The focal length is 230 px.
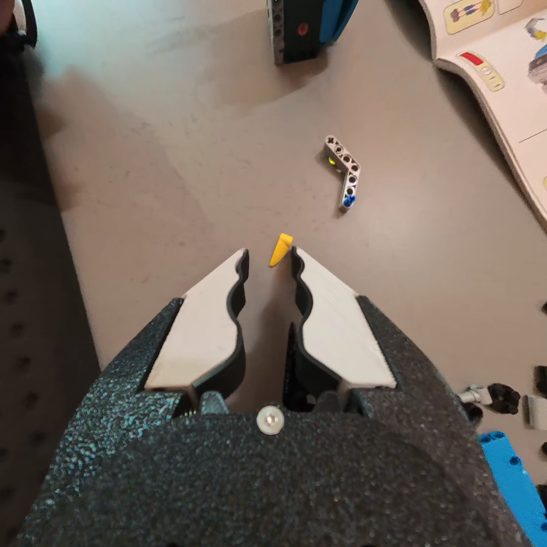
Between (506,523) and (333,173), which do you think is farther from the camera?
(333,173)

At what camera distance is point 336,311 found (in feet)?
0.283

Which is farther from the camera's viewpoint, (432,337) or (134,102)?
(134,102)

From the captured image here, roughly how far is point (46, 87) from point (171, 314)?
24.4 centimetres

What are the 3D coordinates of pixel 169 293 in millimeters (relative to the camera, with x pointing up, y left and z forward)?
(-14, 71, 158)

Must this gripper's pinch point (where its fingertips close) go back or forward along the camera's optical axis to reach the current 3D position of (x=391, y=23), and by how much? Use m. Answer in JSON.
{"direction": "forward", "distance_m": 0.022}

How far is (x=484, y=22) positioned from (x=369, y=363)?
251 millimetres

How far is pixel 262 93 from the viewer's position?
17.4cm

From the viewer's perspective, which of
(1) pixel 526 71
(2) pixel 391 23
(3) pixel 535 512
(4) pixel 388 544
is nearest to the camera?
(4) pixel 388 544

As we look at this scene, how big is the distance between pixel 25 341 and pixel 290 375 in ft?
0.531

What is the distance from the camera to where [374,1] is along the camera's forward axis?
0.582 ft

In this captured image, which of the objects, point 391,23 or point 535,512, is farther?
point 391,23

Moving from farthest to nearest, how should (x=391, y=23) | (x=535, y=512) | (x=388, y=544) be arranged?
(x=391, y=23), (x=535, y=512), (x=388, y=544)

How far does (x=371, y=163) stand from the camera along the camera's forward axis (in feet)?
0.528

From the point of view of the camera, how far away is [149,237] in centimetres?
16.4

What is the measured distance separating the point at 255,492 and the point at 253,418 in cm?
1.3

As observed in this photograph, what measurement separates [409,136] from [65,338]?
0.865ft

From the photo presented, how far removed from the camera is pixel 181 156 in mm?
171

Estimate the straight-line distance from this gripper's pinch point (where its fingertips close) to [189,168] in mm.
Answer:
89

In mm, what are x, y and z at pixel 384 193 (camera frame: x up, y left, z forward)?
(55, -76, 157)

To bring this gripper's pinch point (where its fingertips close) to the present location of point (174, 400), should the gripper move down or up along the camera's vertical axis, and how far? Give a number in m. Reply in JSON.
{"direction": "down", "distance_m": 0.048}

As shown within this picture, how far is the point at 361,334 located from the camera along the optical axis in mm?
77

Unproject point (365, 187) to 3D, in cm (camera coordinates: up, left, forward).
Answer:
(6.0, -6.4, 15.9)

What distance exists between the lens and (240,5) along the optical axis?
0.185 metres

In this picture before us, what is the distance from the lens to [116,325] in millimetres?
156

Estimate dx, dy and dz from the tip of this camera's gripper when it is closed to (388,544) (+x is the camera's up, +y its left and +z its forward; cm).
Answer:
(-5.8, -1.9, -11.6)

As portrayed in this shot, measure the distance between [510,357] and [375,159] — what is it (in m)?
0.150
